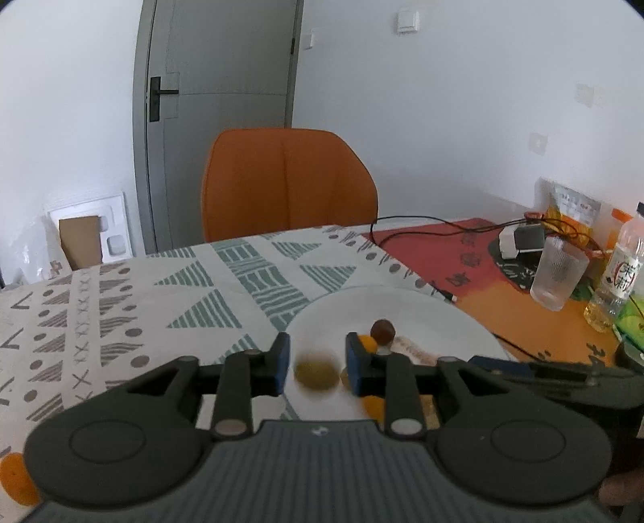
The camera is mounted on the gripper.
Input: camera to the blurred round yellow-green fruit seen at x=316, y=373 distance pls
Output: 0.132 metres
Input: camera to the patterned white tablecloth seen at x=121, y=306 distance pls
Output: 0.289 metres
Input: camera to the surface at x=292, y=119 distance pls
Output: 1.584 metres
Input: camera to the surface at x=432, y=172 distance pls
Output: 0.906 metres
